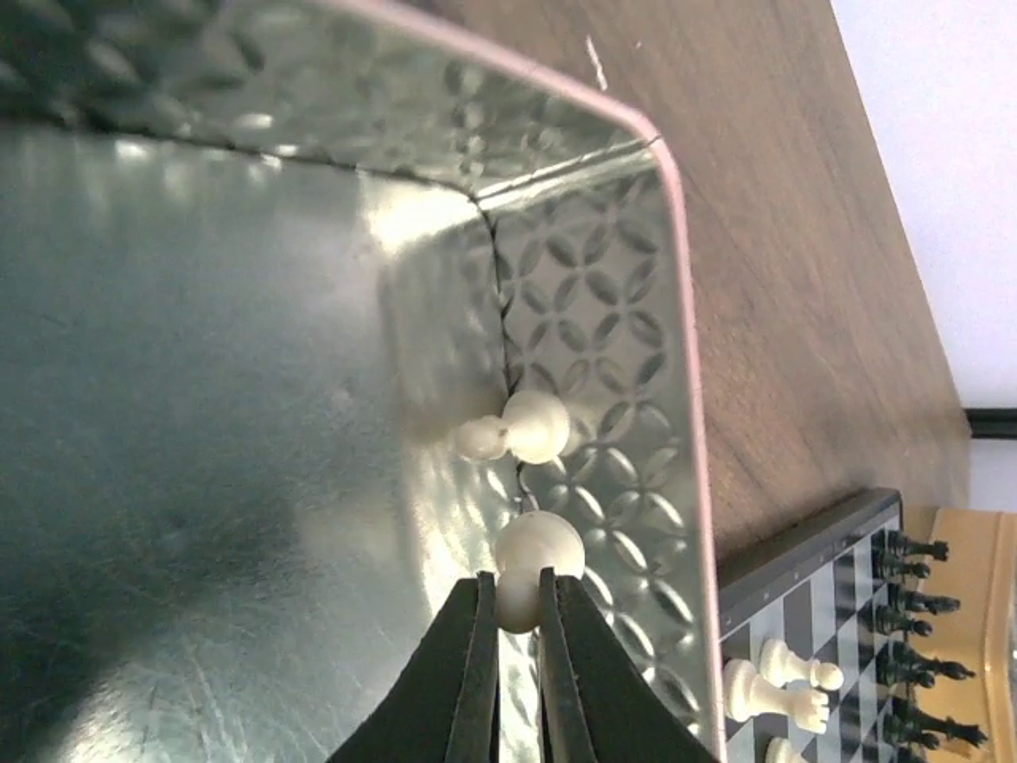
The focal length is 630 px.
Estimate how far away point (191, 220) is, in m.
0.093
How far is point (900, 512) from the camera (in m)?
0.376
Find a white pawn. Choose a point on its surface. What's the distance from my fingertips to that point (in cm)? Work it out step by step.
Where the fingertips would meet: pixel (518, 613), depth ~ 9.5 cm
White pawn: pixel (531, 428), depth ~ 12.4 cm
Ahead = object depth - fingertip depth = 12.4 - 9.5 = 2.9 cm
Right of the fingertips ~ 0.3 cm
Down from the fingertips ~ -2.6 cm
Total distance = sqrt(ahead**2 + right**2 + down**2) = sqrt(2.9**2 + 0.3**2 + (-2.6)**2) = 3.9 cm
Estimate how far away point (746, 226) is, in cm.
25.7
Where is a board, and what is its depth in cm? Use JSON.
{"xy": [806, 588], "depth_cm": 24.9}
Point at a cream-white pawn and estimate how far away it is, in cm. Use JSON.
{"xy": [534, 541], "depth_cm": 10.2}
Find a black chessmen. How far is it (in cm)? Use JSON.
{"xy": [898, 544], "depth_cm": 35.3}
